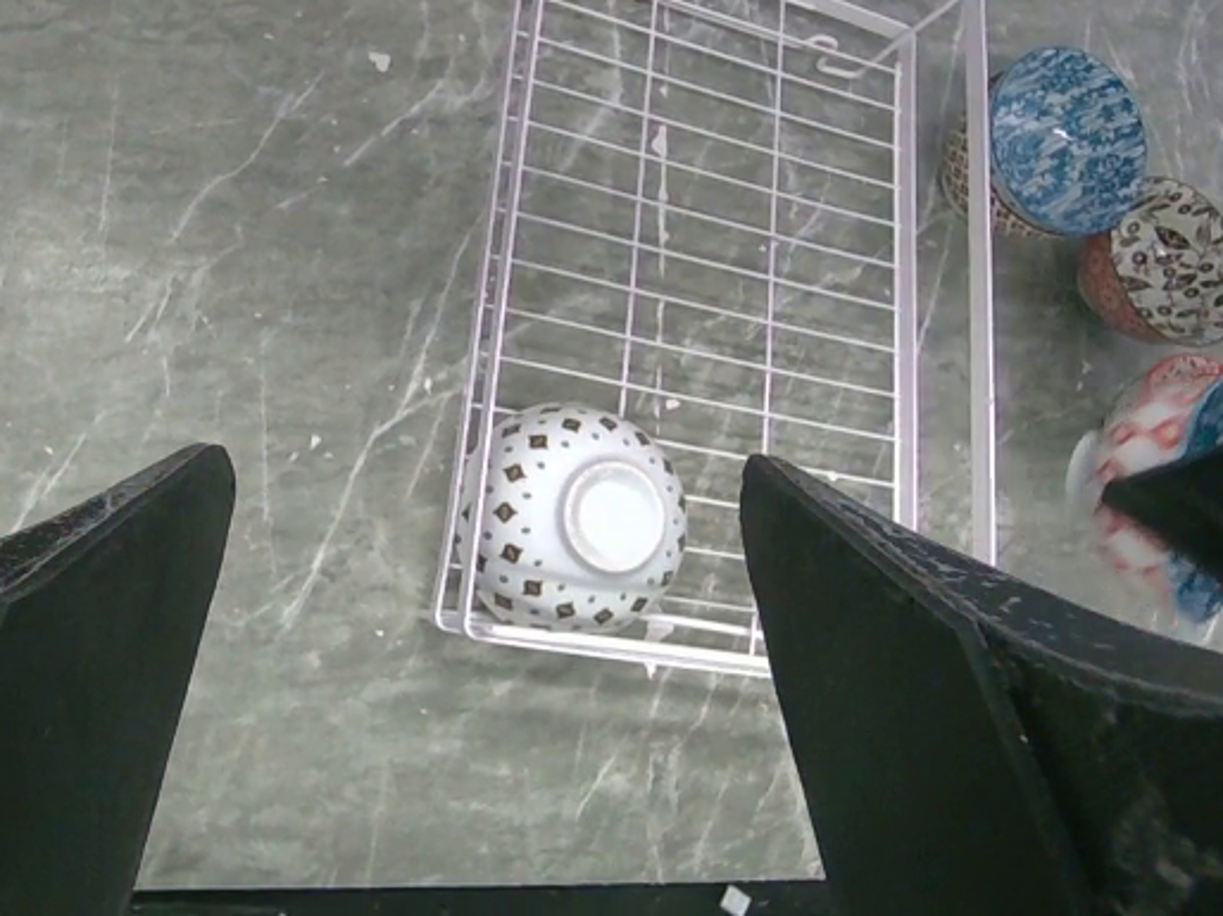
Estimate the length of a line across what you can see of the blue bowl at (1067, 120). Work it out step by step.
Physical size ≈ 11.8 cm
Opposite edges: (1068, 48), (1068, 234)
Size in the image = 234 − 48 = 186 px
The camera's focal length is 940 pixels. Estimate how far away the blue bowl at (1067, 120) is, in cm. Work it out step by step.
Depth = focal length × physical size ÷ size in the image = 940 × 11.8 ÷ 186 = 59.6 cm
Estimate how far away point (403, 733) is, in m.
0.460
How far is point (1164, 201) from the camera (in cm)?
63.1
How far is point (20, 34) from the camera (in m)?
0.480
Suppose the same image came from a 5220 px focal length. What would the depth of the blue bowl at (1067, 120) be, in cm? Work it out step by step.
Depth = focal length × physical size ÷ size in the image = 5220 × 11.8 ÷ 186 = 331.2 cm
